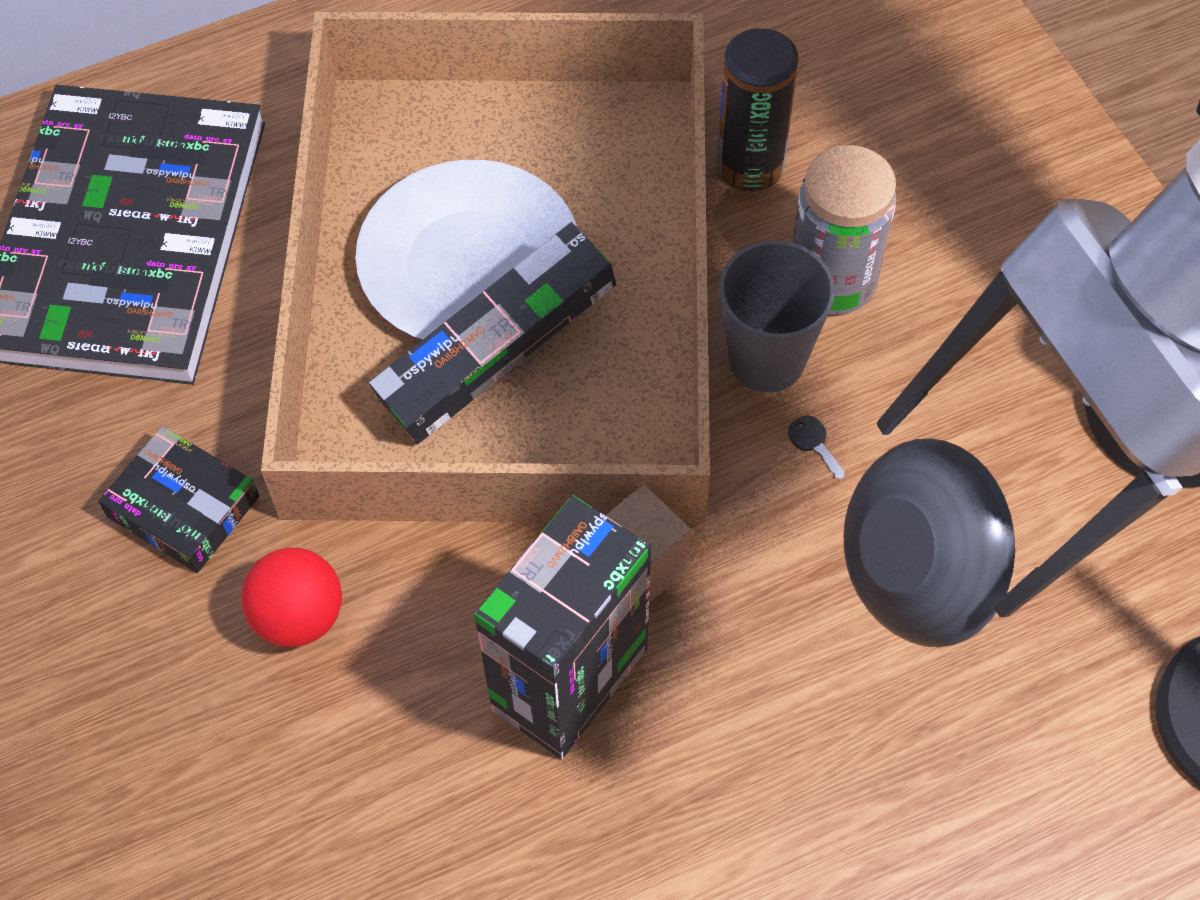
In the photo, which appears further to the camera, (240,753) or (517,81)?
(517,81)

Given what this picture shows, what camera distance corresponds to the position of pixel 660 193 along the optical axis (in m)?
1.396

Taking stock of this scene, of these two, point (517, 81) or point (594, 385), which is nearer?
point (594, 385)

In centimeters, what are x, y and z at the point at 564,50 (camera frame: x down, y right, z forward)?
(-31.4, -2.8, 141.7)

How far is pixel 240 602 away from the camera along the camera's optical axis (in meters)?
1.241

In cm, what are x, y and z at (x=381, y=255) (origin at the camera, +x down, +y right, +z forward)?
(-14.6, -16.5, 135.6)

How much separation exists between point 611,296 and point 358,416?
0.210 m

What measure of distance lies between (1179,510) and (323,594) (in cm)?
59.7

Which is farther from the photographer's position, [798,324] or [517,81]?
[517,81]

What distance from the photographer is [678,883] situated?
114.6cm

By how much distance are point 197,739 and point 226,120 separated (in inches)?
19.65

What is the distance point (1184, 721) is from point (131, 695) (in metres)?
0.697

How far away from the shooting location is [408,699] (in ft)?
3.957

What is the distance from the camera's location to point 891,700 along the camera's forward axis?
120.2cm

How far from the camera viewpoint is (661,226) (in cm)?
138.1

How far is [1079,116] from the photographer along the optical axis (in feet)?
4.695

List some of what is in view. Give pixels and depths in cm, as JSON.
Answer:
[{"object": "cup", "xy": [777, 305], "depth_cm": 131.4}]

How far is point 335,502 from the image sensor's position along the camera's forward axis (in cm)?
124.4
